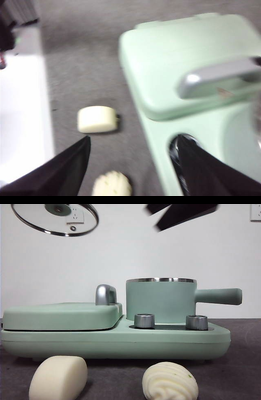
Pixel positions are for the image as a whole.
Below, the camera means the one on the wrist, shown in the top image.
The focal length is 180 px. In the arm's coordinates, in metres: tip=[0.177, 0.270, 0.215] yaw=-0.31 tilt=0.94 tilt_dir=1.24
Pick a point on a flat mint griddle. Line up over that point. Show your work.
Flat mint griddle: at (183, 57)
Where the gripper would land: (128, 181)
Error right in the picture ≈ 0.082 m
Error up in the picture ≈ 0.174 m
Picture right, in the arm's axes = (cos(yaw), sin(yaw)) = (cos(-0.31), sin(-0.31)) = (0.952, -0.305)
Picture up, in the arm's axes = (-sin(yaw), cos(yaw)) = (0.305, 0.952)
Move = error right × picture right + error up × picture up = 0.082 × (0.952, -0.305) + 0.174 × (0.305, 0.952) = (0.131, 0.141) m
Target = tip + move = (0.177, 0.270) + (0.131, 0.141) = (0.308, 0.411) m
Length of the move = √(0.131² + 0.141²) = 0.192 m
Already lined up (within 0.02 m)? 0.192 ≥ 0.02, so no
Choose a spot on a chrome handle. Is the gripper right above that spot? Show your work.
Chrome handle: at (217, 72)
Where the gripper would land: (128, 181)
Error right in the picture ≈ 0.108 m
Error up in the picture ≈ 0.115 m
Picture right, in the arm's axes = (cos(yaw), sin(yaw)) = (cos(-0.31), sin(-0.31)) = (0.952, -0.305)
Picture up, in the arm's axes = (-sin(yaw), cos(yaw)) = (0.305, 0.952)
Move = error right × picture right + error up × picture up = 0.108 × (0.952, -0.305) + 0.115 × (0.305, 0.952) = (0.138, 0.077) m
Target = tip + move = (0.177, 0.270) + (0.138, 0.077) = (0.315, 0.347) m
Length of the move = √(0.138² + 0.077²) = 0.158 m
Lined up (within 0.02 m)? 0.158 ≥ 0.02, so no
